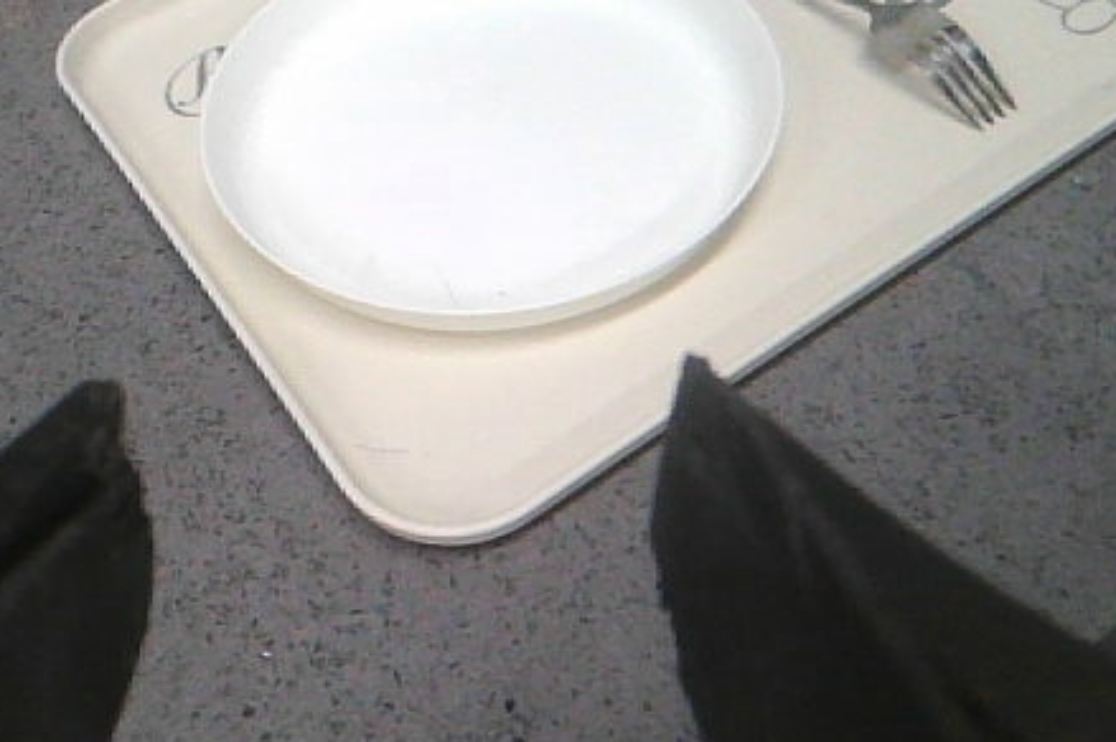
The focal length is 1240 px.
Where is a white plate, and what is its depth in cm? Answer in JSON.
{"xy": [486, 123], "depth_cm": 40.8}
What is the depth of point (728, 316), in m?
0.345
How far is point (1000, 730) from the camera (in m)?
0.067
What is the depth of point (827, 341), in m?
0.336
